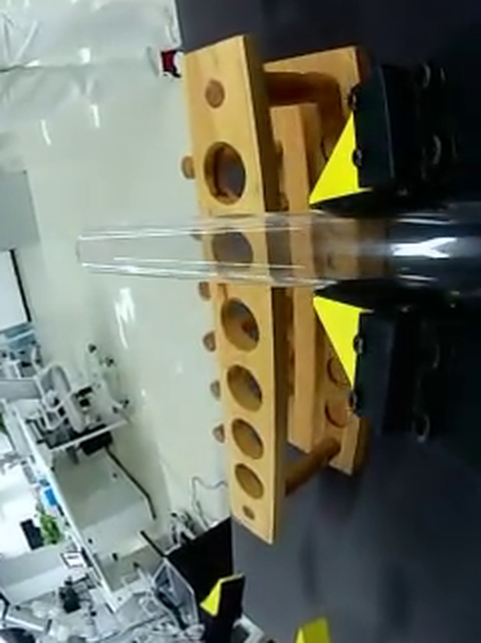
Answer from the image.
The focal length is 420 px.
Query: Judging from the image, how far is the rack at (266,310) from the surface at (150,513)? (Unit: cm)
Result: Approx. 393.5cm.
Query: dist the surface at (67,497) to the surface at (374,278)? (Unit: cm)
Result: Approx. 394.8cm.
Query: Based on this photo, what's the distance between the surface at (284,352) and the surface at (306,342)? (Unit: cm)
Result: Approx. 8.5cm.
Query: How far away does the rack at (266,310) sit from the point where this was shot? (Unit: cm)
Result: Approx. 15.2cm.
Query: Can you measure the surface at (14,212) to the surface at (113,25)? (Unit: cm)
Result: Approx. 271.0cm.
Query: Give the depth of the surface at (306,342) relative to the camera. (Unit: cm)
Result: Approx. 24.5cm.
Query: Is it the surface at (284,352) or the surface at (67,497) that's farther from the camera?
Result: The surface at (67,497).
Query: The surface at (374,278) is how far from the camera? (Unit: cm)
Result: Approx. 11.0cm.
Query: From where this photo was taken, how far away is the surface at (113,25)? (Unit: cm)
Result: Approx. 101.6cm.
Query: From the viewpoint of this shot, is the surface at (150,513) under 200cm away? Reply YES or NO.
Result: NO.
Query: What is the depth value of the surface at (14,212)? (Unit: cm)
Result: Approx. 320.9cm.
